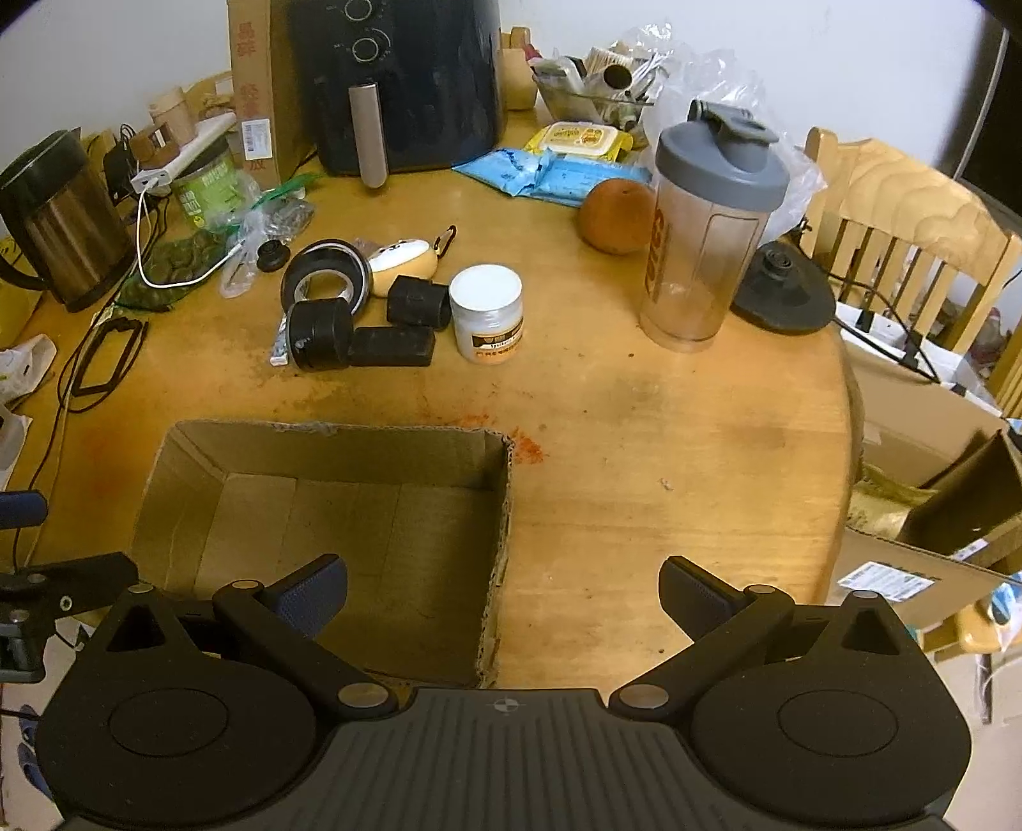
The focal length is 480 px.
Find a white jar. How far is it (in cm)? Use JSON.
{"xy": [487, 314], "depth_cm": 33.1}
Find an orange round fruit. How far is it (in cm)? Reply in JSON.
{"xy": [617, 216], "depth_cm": 40.5}
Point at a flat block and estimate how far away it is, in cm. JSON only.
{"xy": [393, 346], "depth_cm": 37.5}
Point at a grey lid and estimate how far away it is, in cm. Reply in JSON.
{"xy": [715, 169], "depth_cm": 23.1}
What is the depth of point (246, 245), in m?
0.47
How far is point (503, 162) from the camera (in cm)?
52.1
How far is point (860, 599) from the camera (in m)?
0.07
